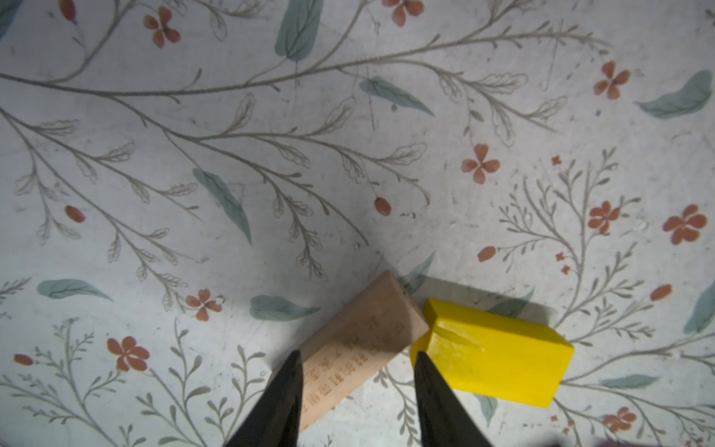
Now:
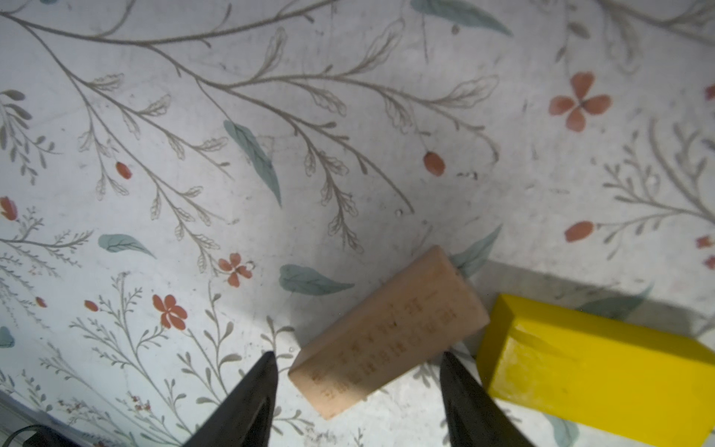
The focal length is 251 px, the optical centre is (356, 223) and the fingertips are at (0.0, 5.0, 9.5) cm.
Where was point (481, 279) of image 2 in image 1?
[423, 293]
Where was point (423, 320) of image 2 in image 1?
[380, 333]
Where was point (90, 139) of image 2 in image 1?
[32, 182]
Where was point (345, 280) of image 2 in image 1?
[312, 304]
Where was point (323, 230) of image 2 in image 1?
[291, 263]
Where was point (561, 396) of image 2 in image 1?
[468, 376]
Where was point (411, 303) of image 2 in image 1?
[370, 320]
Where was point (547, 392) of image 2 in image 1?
[459, 373]
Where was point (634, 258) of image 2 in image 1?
[522, 270]
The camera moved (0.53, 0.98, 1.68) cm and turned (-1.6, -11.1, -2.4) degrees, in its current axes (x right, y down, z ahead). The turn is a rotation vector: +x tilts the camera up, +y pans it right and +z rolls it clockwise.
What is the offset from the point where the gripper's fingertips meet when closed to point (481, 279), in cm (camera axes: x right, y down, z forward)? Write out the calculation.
In image 1: (423, 293)
Lens distortion: small, but non-square pixels can throw off triangulation
Depth ≈ 8.8 cm
Right of the camera = (x - centre x) × depth / focal length = (481 - 356) × 8.8 / 251 = 4.4 cm
Down from the camera = (y - centre y) × depth / focal length = (279 - 223) × 8.8 / 251 = 2.0 cm
From the fingertips = (right, down, depth) - fingertips = (4.4, 2.0, 8.8) - (0.0, 5.0, 9.5) = (4.4, -3.0, -0.7) cm
Would closing now pinch that exact spot? no
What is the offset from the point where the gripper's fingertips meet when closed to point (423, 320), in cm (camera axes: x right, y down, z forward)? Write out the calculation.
In image 1: (380, 333)
Lens distortion: small, but non-square pixels can throw off triangulation
Depth ≈ 8.2 cm
Right of the camera ≈ 2.2 cm
Down from the camera ≈ 3.0 cm
From the fingertips = (right, down, depth) - fingertips = (2.2, 3.0, 8.2) - (0.0, 5.0, 9.5) = (2.2, -2.0, -1.3) cm
Would closing now pinch that exact spot? no
